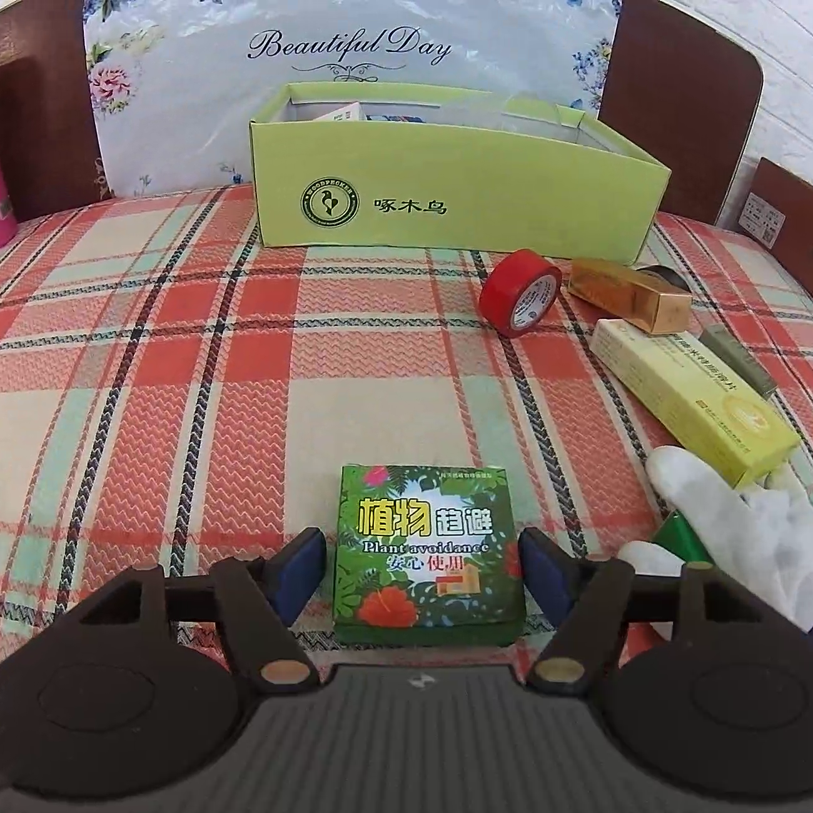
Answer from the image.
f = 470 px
How wide should I open the fingers to get around the green box at (x=426, y=553)?
A: 5.4 centimetres
B: 9.7 centimetres
Answer: A
